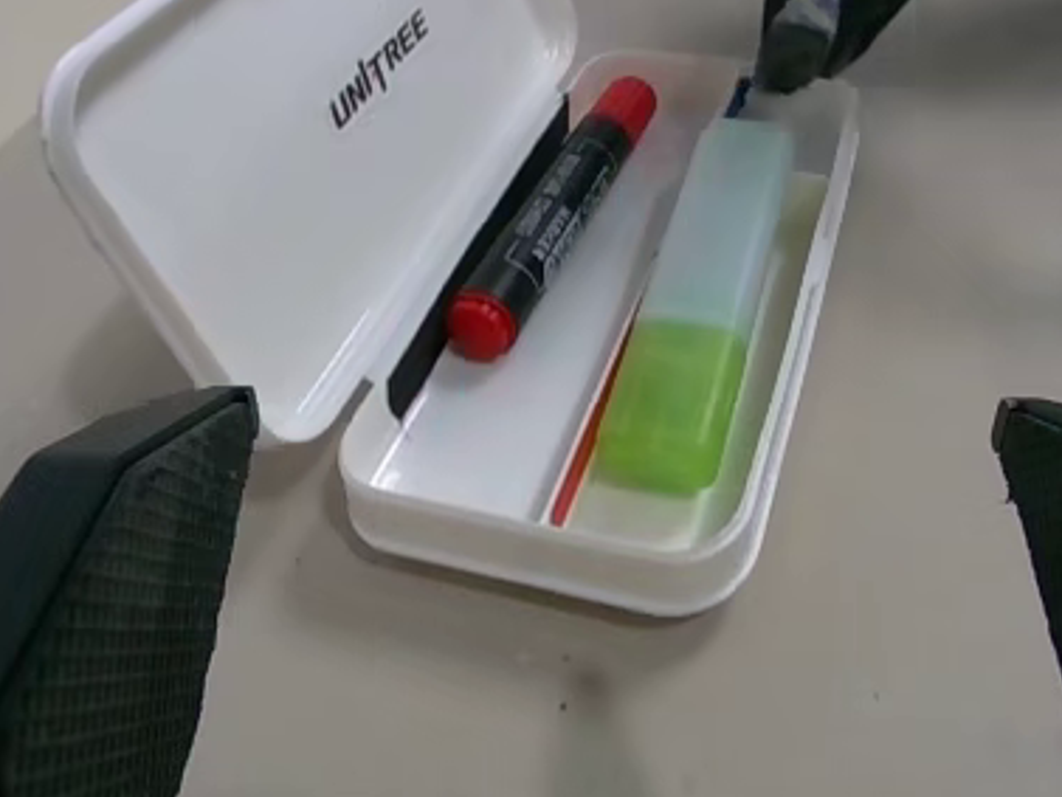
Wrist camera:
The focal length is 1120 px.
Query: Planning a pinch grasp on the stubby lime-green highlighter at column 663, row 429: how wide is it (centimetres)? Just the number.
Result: 2.5
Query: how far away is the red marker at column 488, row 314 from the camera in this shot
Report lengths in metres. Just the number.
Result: 0.258
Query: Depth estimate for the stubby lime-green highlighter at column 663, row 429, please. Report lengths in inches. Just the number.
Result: 9.2
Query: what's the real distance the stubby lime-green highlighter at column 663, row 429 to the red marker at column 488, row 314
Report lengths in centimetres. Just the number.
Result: 5.2
